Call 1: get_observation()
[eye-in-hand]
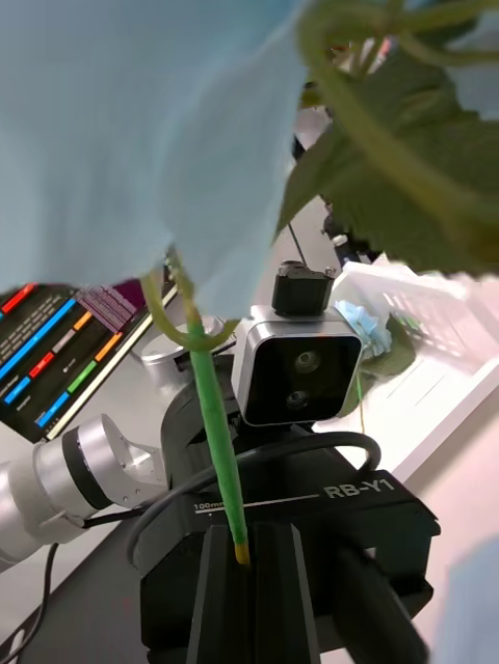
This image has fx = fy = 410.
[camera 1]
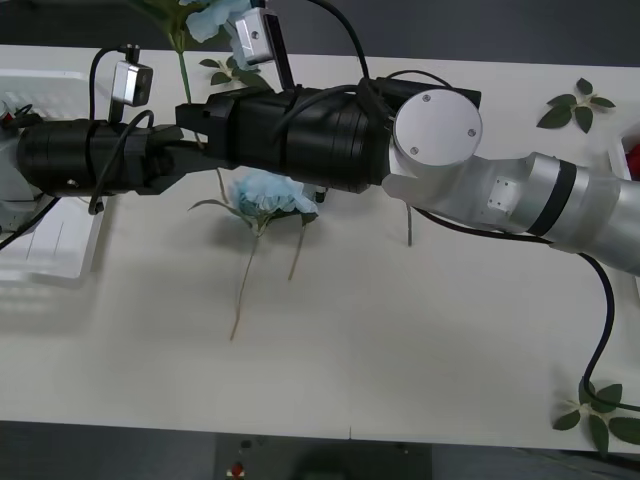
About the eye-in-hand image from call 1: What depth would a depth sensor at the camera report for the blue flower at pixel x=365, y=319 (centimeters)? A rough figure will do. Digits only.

60

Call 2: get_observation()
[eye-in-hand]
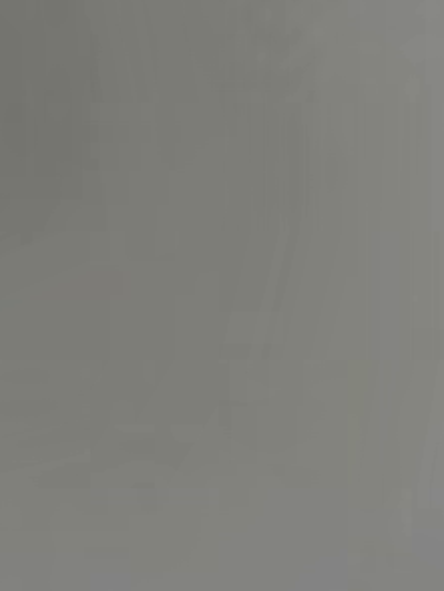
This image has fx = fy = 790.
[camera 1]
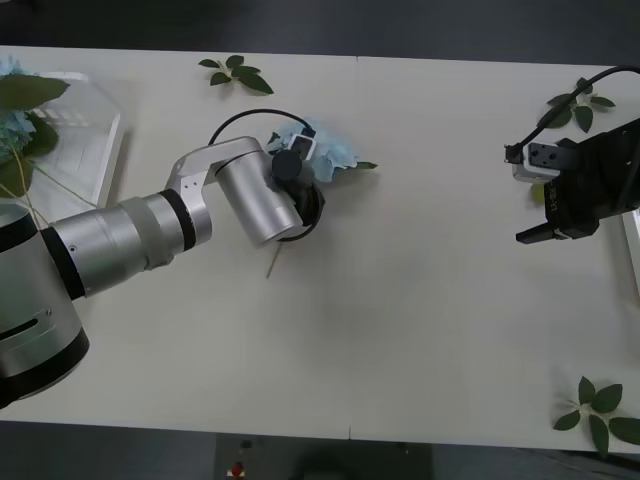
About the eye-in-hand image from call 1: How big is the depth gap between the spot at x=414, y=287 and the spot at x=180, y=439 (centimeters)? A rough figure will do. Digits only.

28

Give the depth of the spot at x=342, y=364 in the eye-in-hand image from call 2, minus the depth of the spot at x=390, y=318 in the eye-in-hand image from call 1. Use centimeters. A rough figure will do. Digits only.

-34

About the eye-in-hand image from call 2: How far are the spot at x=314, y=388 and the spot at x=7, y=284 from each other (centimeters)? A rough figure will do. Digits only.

11

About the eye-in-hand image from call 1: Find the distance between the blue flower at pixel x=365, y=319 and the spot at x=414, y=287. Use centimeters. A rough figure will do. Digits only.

12

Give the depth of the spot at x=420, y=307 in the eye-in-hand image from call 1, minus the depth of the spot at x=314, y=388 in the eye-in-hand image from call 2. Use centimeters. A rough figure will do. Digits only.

24

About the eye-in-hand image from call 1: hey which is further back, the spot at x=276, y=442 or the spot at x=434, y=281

spot at x=434, y=281

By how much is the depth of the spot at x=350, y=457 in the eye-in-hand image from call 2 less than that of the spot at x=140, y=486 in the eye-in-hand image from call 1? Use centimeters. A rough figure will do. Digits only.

6

